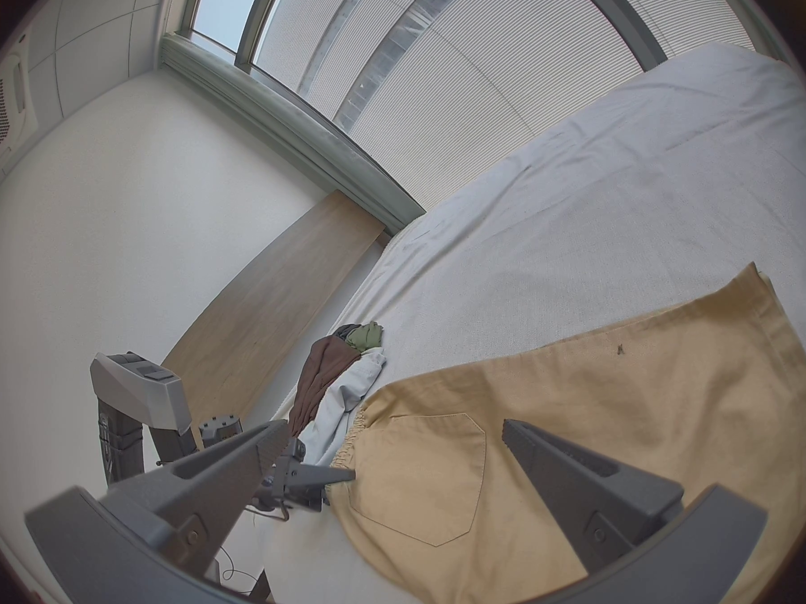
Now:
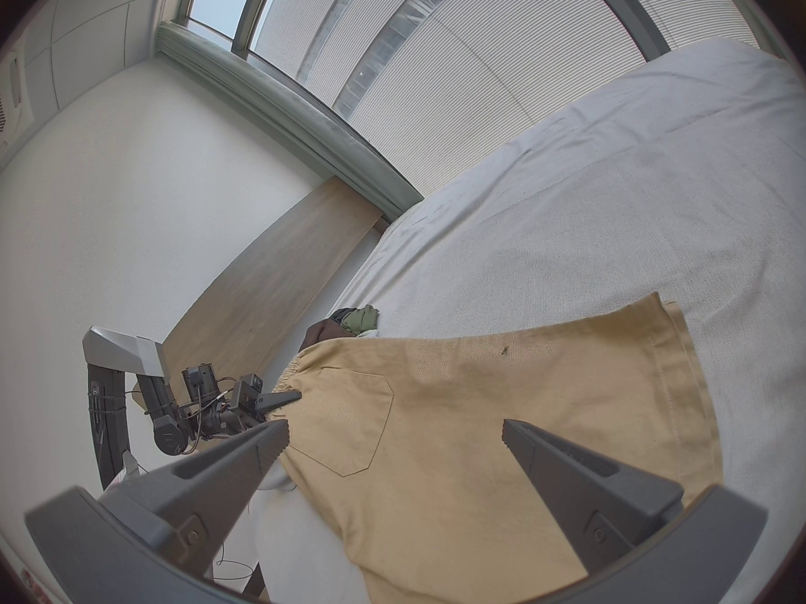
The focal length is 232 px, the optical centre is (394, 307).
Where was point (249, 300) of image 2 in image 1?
[254, 313]
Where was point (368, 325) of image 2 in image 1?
[372, 342]
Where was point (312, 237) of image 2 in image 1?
[315, 251]
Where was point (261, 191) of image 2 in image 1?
[264, 205]
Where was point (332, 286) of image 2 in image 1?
[335, 300]
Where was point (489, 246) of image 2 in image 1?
[492, 266]
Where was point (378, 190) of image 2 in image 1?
[380, 204]
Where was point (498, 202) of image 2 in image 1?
[500, 220]
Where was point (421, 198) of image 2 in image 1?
[423, 211]
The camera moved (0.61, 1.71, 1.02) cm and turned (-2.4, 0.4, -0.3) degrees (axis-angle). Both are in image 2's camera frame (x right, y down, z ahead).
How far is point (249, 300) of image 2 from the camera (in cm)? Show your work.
Match in image 1: (254, 313)
Lens distortion: too large to triangulate
Estimated depth ~ 87.7 cm
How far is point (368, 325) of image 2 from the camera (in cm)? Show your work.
Match in image 1: (372, 342)
Lens distortion: small
Corrected for the turn = (372, 342) rotated by (2.4, -0.4, 0.3) degrees = (370, 332)
Parallax in y = 332 - 325 = 7 px, too small to triangulate
Estimated depth ~ 51.8 cm
